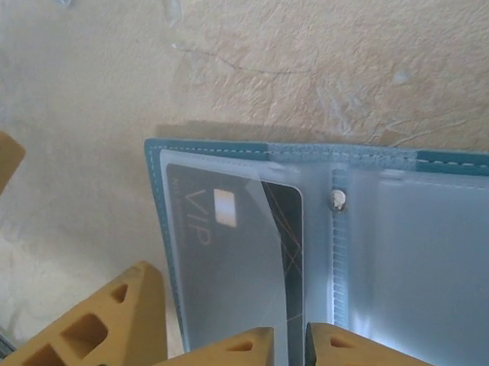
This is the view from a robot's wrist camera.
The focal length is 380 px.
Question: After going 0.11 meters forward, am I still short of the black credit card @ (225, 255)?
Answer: Nope.

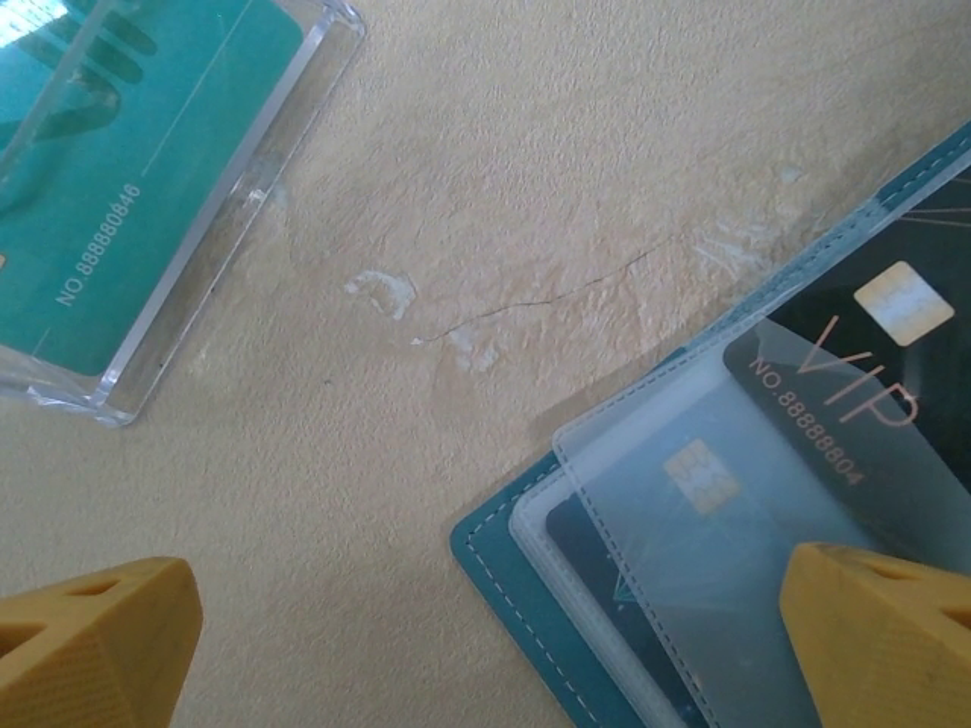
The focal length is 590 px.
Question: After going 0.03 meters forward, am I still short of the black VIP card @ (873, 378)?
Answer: Nope.

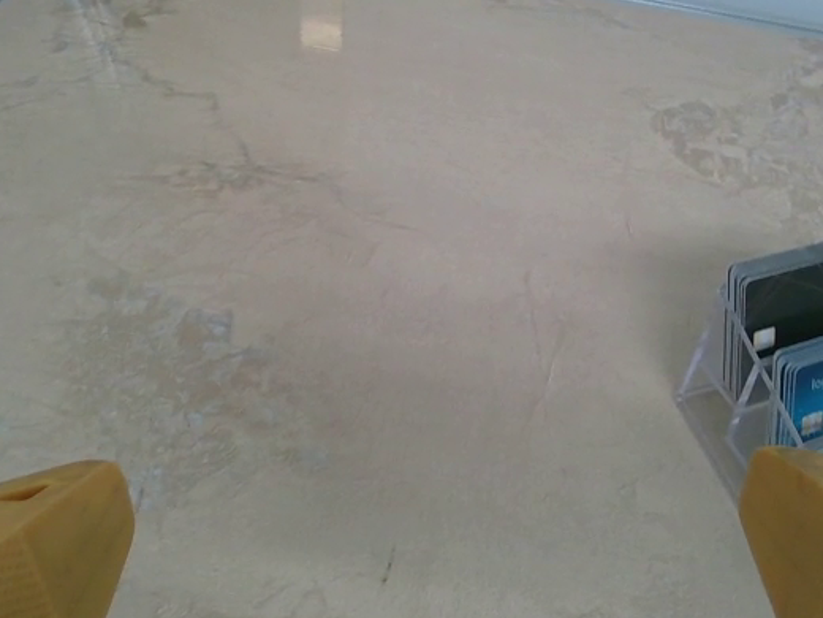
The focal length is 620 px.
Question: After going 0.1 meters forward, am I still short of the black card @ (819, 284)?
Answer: Yep.

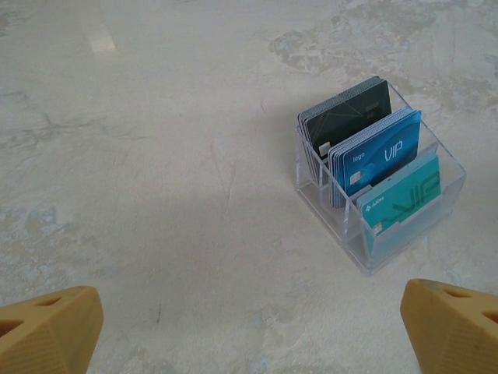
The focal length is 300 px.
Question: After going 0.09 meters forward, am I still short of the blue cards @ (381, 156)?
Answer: Yep.

